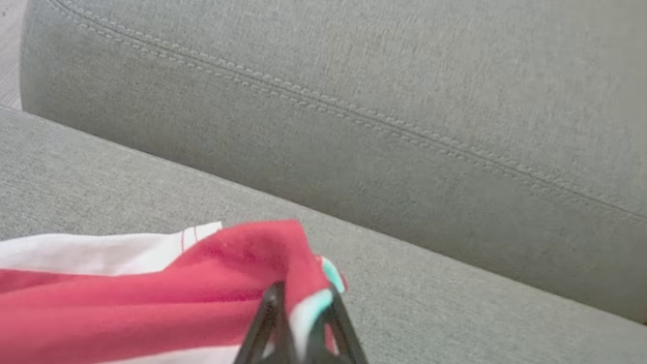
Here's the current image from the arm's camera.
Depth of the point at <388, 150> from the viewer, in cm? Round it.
33 cm, roughly.
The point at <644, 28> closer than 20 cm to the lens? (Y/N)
N.
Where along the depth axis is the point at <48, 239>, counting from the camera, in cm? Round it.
Roughly 17 cm.
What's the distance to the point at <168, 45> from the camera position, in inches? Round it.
13 in, roughly.
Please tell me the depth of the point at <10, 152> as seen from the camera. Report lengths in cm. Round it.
It's roughly 20 cm from the lens.
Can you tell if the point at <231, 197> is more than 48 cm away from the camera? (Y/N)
N.
